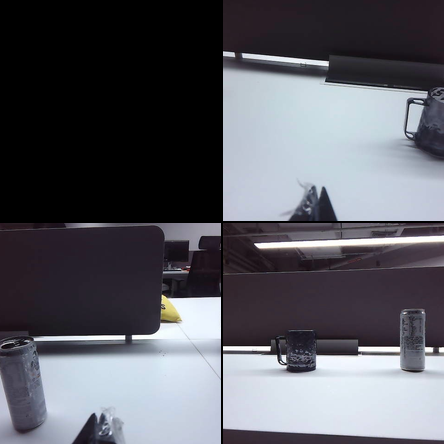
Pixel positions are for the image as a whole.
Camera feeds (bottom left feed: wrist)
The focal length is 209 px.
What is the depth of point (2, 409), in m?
0.385
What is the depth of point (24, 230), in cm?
57.9
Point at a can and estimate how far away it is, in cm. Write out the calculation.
Location: (20, 383)
Endpoints: (13, 336), (32, 429)
Size in the image = sqrt((32 - 13)**2 + (429 - 336)**2) = 95 px
Physical size ~ 15.1 cm
Distance = focal length * physical size / size in the image = 209 * 15.1 / 95 = 33.2 cm
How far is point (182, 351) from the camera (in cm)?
60.5
